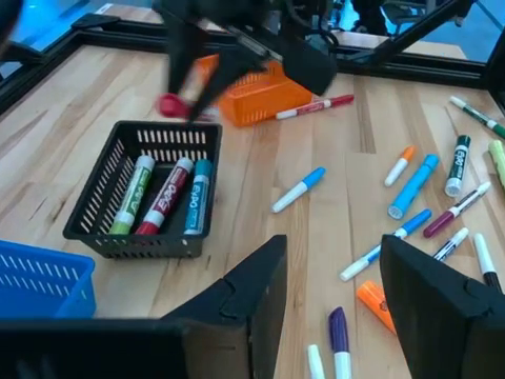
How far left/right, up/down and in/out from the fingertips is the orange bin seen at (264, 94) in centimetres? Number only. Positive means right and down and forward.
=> -6.4, -2.5, 36.1
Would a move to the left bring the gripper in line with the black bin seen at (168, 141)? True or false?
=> true
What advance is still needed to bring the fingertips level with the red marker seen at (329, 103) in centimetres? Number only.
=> 43.2
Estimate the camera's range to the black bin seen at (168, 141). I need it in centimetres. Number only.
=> 37.9
